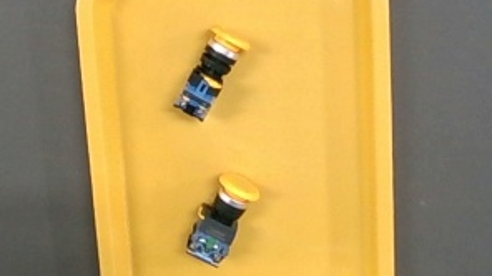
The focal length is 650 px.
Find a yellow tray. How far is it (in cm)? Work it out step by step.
Location: (301, 115)
Opposite edges: (89, 151), (391, 136)
Span in pixels = sqrt((391 - 89)^2 + (151 - 136)^2) = 302 px
Actual span: about 26.4 cm
Depth = focal length * actual span / span in pixels = 650 * 26.4 / 302 = 56.8 cm
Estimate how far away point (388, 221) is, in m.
0.577
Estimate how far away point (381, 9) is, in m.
0.538
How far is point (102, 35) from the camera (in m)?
0.564
